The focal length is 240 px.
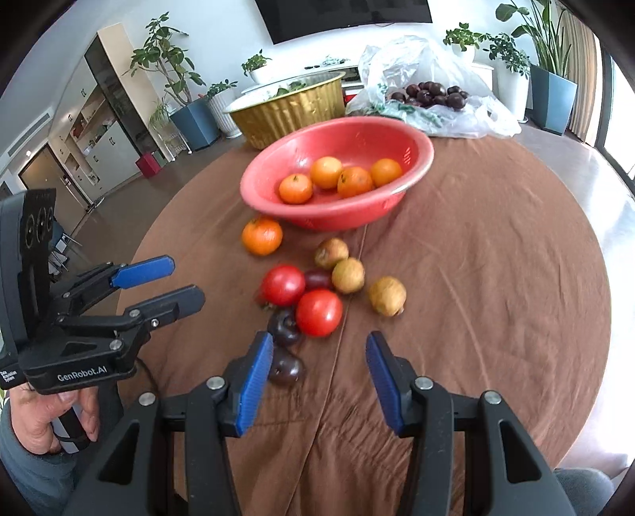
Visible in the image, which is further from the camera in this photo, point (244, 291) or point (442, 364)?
point (244, 291)

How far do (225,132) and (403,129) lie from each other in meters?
2.350

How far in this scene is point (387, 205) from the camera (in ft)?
0.638

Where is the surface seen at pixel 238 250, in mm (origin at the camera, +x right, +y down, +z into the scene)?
(-87, -28, 254)

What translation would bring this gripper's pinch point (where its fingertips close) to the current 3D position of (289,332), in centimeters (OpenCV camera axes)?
(-2.1, 0.2, 3.3)

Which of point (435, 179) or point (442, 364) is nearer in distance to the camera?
point (442, 364)

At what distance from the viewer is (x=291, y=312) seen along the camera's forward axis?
6.70 inches

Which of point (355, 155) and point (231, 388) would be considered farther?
point (355, 155)

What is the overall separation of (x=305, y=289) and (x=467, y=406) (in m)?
0.139

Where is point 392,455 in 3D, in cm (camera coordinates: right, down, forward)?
(4.5, 10.9, 11.4)

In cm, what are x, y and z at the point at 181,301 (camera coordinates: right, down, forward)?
(-8.4, 1.6, 13.2)

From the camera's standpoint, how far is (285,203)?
0.867ft

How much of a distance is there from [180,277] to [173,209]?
20.2 centimetres

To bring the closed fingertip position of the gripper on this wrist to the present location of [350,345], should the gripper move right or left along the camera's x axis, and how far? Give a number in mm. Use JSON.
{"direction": "right", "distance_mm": 21}

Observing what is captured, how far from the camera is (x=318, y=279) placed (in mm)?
185

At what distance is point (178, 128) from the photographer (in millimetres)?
1900

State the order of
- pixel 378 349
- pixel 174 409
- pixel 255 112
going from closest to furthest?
pixel 174 409, pixel 378 349, pixel 255 112

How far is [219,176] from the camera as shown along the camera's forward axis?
1.302ft

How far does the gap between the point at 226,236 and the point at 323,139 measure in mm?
173

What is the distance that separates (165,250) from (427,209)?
13.55 inches

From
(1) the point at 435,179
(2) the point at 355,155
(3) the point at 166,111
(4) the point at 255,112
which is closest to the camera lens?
(1) the point at 435,179

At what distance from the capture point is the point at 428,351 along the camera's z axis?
14.7cm

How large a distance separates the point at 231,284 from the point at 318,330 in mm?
113

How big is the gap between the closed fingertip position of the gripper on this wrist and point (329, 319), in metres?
0.030

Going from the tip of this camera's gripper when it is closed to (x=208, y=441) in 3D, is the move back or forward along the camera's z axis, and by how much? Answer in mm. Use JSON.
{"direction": "back", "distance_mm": 80}

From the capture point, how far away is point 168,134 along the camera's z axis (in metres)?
2.072

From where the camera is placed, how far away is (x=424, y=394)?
68 mm
